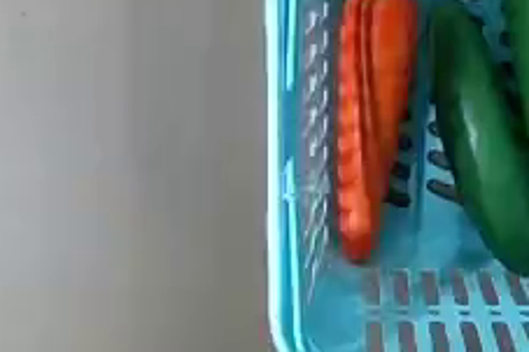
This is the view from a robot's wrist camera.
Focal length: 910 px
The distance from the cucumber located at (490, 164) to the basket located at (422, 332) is 97 millimeters.
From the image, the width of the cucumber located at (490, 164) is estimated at 41 millimeters.
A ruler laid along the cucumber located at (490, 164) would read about 164 millimeters.
